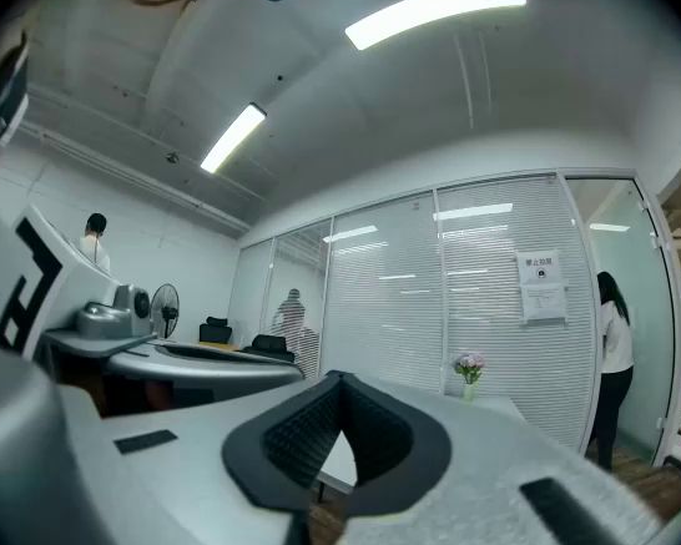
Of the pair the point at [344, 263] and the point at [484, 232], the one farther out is the point at [344, 263].
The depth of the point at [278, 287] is 2.35 m.
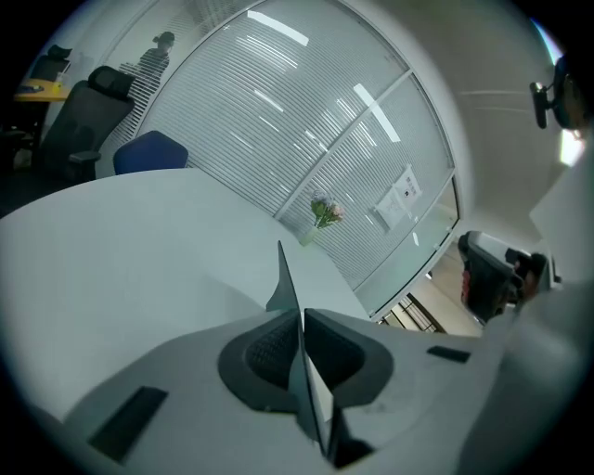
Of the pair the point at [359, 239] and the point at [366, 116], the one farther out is the point at [359, 239].
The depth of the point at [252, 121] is 0.59 m.
